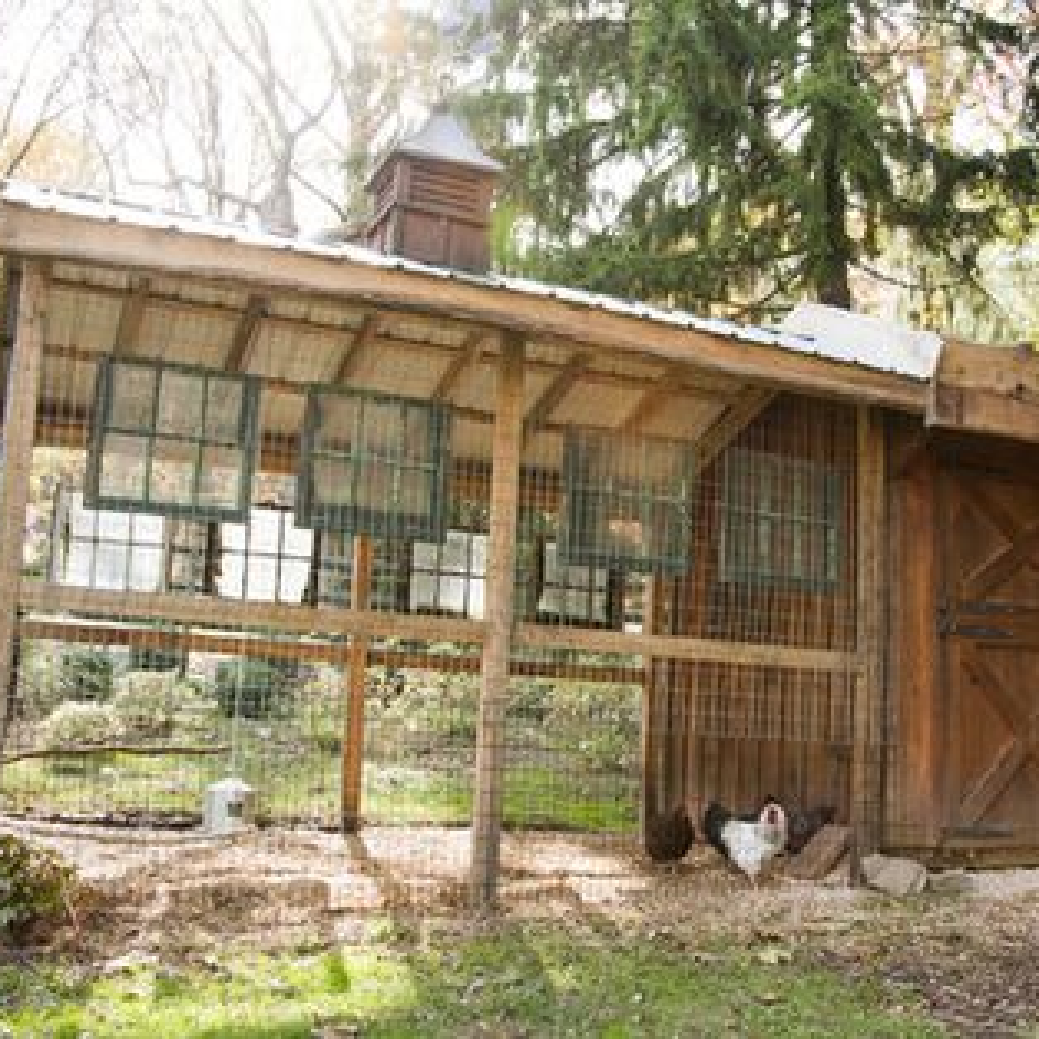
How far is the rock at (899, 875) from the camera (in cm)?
703.1
